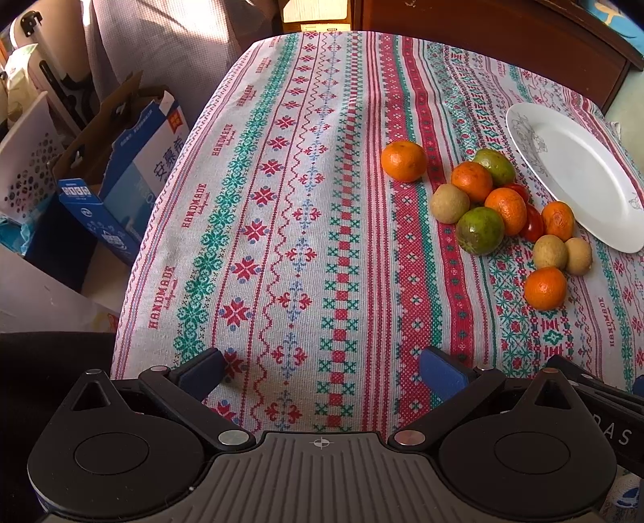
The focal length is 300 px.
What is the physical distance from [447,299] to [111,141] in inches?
21.92

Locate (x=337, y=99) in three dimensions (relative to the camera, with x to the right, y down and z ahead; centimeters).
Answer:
(1.3, -16.9, 24.9)

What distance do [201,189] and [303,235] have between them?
8.9cm

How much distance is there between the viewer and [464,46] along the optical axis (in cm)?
29.6

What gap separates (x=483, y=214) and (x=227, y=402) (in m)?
0.18

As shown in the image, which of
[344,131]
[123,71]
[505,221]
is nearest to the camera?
[505,221]

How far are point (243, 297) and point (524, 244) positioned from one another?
195 millimetres

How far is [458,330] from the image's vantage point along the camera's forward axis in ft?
0.51

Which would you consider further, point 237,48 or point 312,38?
point 237,48

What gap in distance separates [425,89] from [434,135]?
0.08 m

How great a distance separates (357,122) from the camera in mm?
229

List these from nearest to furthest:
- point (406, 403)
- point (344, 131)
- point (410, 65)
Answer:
point (406, 403)
point (344, 131)
point (410, 65)

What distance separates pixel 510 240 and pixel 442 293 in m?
0.07

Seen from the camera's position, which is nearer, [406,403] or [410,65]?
[406,403]

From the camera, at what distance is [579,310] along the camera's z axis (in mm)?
155

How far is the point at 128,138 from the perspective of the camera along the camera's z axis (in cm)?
33.0

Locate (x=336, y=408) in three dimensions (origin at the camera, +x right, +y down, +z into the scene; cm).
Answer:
(0.7, 6.5, 14.0)

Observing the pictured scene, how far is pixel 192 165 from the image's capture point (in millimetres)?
211

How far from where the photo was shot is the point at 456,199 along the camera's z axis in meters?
0.17

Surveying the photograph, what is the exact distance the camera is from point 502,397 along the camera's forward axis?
7.9 cm

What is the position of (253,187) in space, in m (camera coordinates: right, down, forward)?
(-0.050, -0.064, 0.203)

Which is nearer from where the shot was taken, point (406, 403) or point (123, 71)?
point (406, 403)

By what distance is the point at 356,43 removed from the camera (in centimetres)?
29.6
